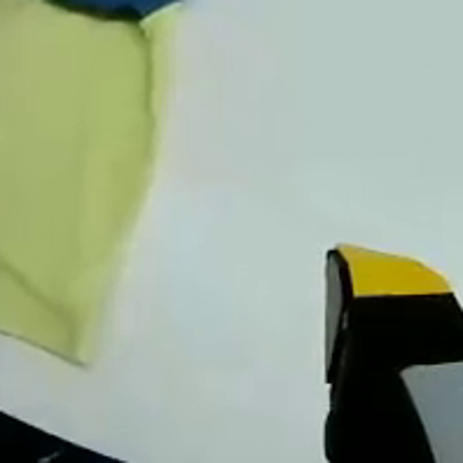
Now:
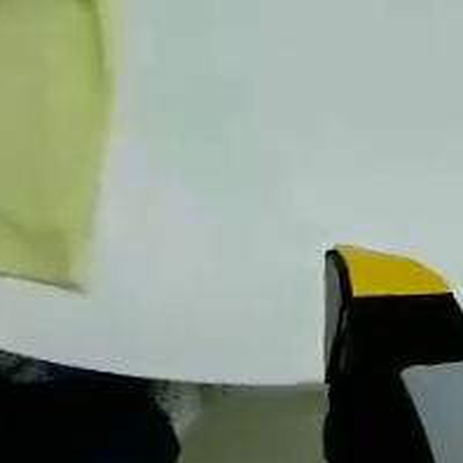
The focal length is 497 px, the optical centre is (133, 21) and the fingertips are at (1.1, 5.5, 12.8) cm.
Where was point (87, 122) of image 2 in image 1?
[123, 175]
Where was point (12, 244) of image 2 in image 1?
[25, 297]
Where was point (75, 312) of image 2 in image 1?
[80, 386]
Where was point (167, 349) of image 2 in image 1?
[172, 432]
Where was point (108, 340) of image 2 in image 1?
[112, 421]
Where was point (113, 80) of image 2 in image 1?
[157, 130]
